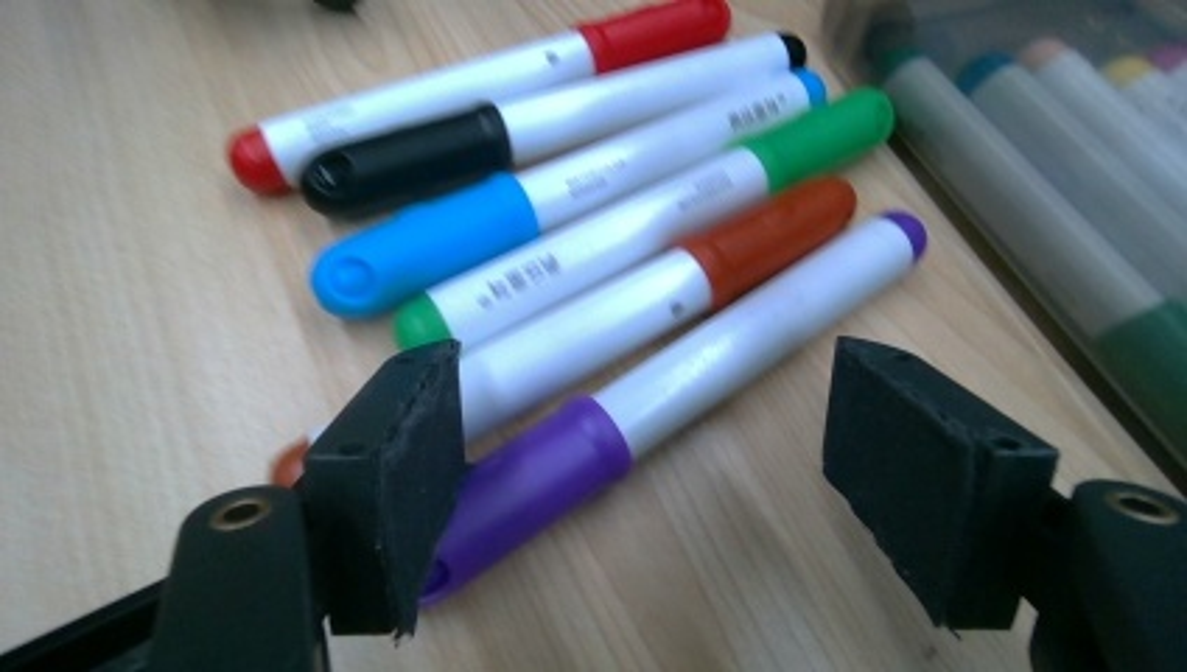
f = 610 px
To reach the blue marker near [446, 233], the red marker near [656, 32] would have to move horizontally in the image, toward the left.
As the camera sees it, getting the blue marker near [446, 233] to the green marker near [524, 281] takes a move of 1.6 cm right, 1.0 cm down and 0.3 cm back.
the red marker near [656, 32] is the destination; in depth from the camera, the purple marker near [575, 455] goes farther
